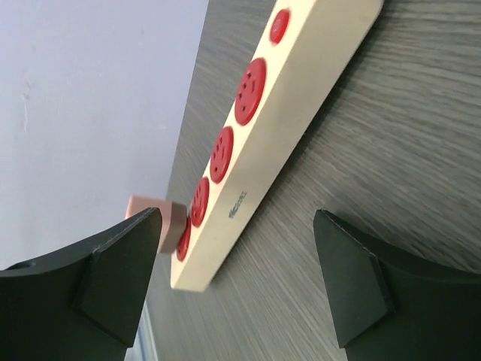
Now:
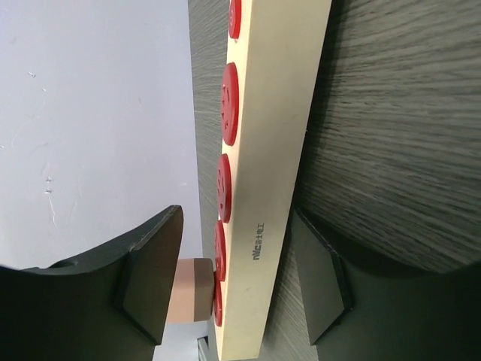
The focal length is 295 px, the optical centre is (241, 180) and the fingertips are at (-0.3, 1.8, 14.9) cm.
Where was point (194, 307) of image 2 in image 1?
[163, 241]
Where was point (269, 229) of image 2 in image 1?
[249, 197]
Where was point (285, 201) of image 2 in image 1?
[270, 181]
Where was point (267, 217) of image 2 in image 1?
[250, 188]
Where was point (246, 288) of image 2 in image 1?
[214, 237]
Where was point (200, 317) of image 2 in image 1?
[166, 250]
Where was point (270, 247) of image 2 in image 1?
[244, 211]
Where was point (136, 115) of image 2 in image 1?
[134, 45]
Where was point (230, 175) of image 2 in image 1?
[232, 148]
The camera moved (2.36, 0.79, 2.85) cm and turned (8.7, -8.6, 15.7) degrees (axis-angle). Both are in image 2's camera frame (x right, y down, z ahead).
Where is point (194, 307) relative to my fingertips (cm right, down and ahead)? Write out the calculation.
Match in image 1: (163, 241)
Lens distortion: small
With the camera's turn undone = (163, 241) rotated by (-8.7, 8.6, -15.7) degrees = (232, 301)
Shift in x = 232 - 194 = 38 px
Pixels from centre = 232 - 241 = -9 px
Depth = (focal length · move right - pixels from centre · move ahead) / shift = (295 · 2.36 - (-9) · 2.85) / 38 = (696.2 - (-25.65)) / 38 = 721.85 / 38 = 19.0 cm
Right of the camera = (x - centre x) · depth / focal length = (194 - 241) · 19.0 / 295 = -3.0 cm
Down from the camera = (y - centre y) · depth / focal length = (307 - 180) · 19.0 / 295 = 8.2 cm
From the fingertips = (right, down, depth) - fingertips = (-3.0, 8.2, 19.0) - (-0.3, 1.8, 14.9) = (-2.7, 6.4, 4.1) cm
Between the fingers? no
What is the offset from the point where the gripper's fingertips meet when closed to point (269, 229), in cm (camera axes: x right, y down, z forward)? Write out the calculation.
Match in image 1: (249, 197)
Lens distortion: small
With the camera's turn undone = (249, 197) rotated by (-8.7, 8.6, -15.7) degrees = (305, 234)
Shift in x = 305 - 269 = 36 px
Pixels from centre = 305 - 241 = 64 px
Depth = (focal length · move right - pixels from centre · move ahead) / shift = (295 · 2.36 - 64 · 2.85) / 36 = (696.2 - 182.4) / 36 = 513.8 / 36 = 14.3 cm
Right of the camera = (x - centre x) · depth / focal length = (269 - 241) · 14.3 / 295 = 1.4 cm
Down from the camera = (y - centre y) · depth / focal length = (229 - 180) · 14.3 / 295 = 2.4 cm
From the fingertips = (right, down, depth) - fingertips = (1.4, 2.4, 14.3) - (-0.3, 1.8, 14.9) = (1.7, 0.6, -0.6) cm
Between the fingers? yes
